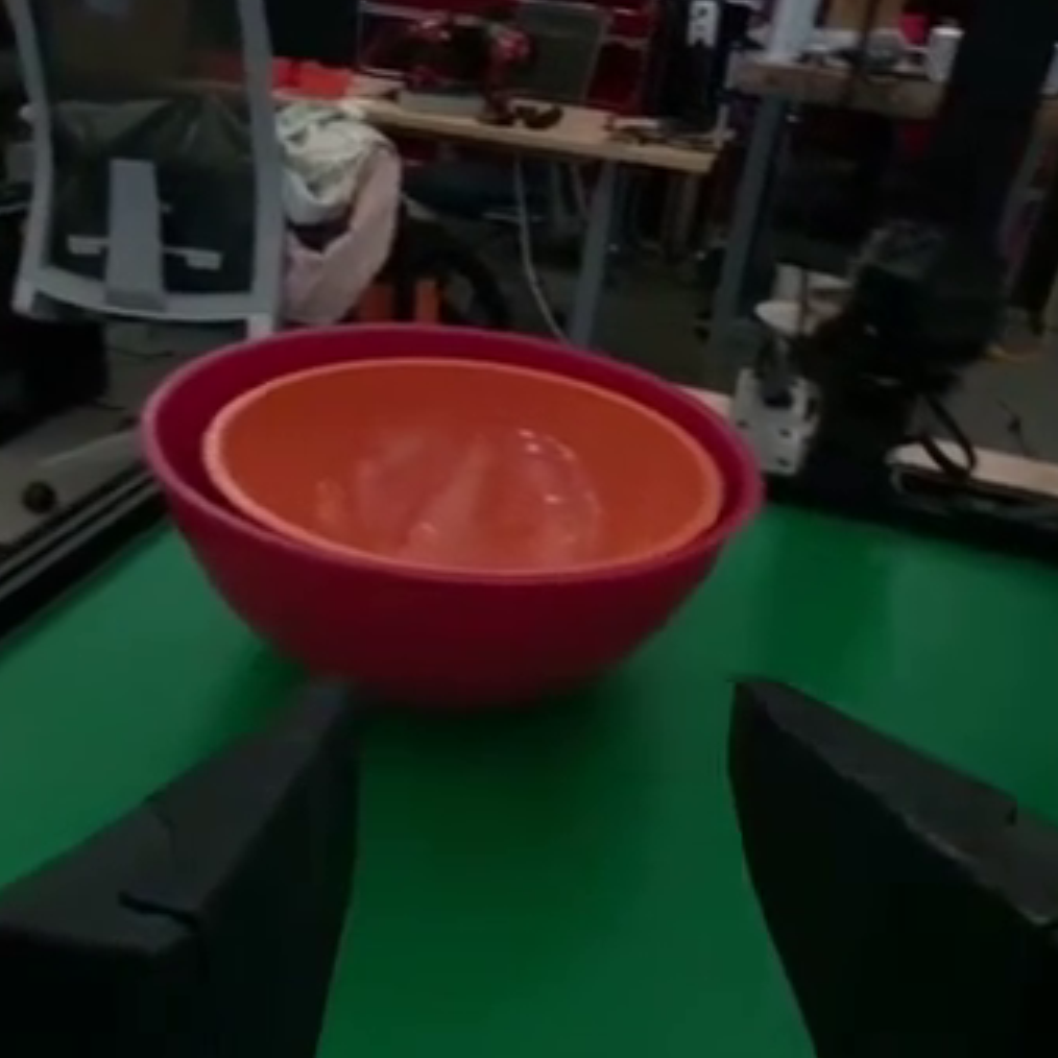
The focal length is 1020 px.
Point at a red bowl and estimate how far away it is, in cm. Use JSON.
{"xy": [408, 621], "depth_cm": 33.8}
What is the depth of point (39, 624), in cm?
45.6
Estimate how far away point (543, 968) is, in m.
0.320
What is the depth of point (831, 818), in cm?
8.2
